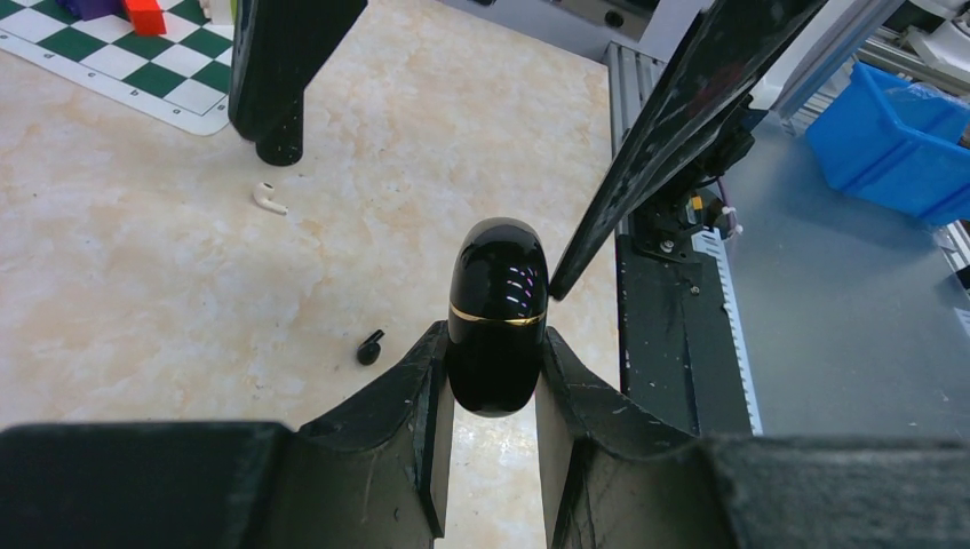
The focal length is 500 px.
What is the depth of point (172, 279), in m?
0.34
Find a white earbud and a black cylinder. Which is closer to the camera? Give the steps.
White earbud: at (264, 189), depth ≈ 39.9 cm
Black cylinder: at (500, 279), depth ≈ 10.8 cm
Compare the depths: 10.8 < 39.9
Closer: black cylinder
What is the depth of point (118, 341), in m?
0.31
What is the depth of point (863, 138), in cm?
65.9
